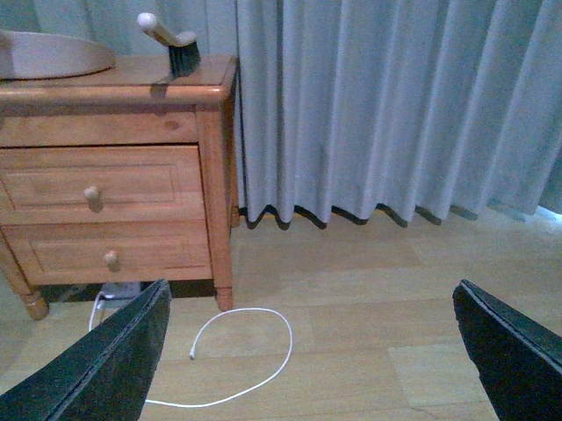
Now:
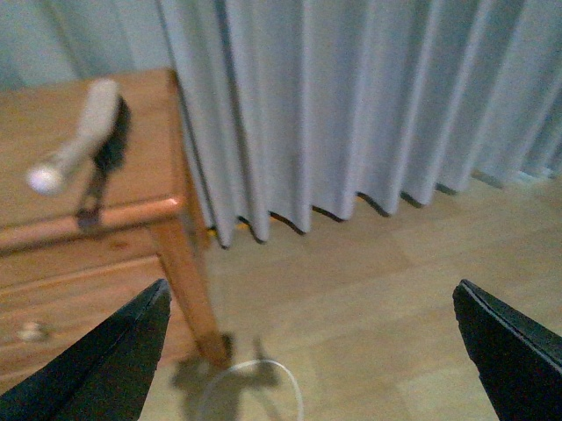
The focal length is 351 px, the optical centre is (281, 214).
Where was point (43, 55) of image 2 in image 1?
hidden
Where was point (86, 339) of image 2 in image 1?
on the gripper
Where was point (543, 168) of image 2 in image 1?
out of view
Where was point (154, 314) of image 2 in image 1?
on the gripper
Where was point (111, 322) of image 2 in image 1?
on the gripper
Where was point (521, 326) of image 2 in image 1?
on the gripper
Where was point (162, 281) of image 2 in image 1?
on the gripper
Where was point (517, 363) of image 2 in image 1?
on the gripper
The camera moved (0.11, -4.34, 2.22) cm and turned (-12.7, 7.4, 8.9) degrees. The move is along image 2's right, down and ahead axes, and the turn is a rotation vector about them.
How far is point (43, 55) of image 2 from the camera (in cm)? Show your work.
Match in image 1: hidden, so can't triangulate
Depth ≈ 60.3 cm
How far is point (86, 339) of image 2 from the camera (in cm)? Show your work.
Match in image 1: it moves with the camera, so can't triangulate
Depth ≈ 7.4 cm
